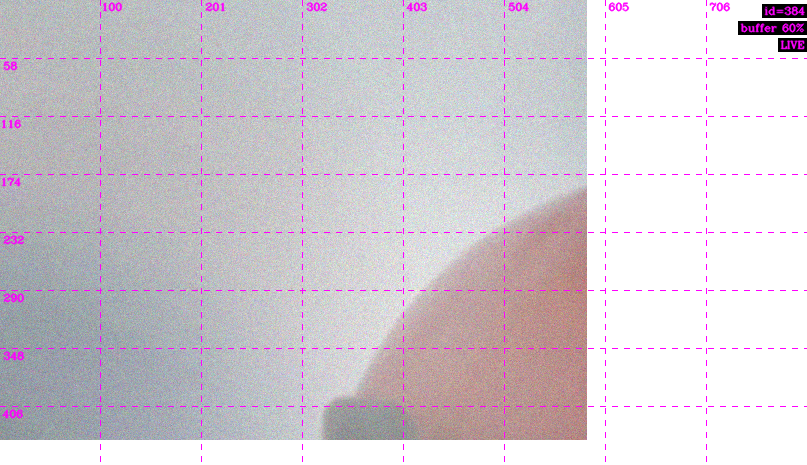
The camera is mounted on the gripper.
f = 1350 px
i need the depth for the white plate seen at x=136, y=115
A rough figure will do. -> Approx. 22 centimetres.
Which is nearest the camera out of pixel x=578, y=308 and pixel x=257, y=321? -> Pixel x=578, y=308.
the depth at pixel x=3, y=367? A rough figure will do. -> Approx. 22 centimetres.
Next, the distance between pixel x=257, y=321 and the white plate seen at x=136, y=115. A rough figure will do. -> Approx. 4 centimetres.
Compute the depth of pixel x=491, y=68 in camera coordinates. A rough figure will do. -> Approx. 22 centimetres.
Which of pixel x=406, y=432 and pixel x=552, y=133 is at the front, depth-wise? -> Pixel x=406, y=432.
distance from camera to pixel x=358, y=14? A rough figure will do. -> Approx. 22 centimetres.
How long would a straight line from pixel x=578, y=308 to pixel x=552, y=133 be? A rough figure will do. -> Approx. 12 centimetres.
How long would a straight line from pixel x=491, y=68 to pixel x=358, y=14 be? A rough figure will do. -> Approx. 2 centimetres.
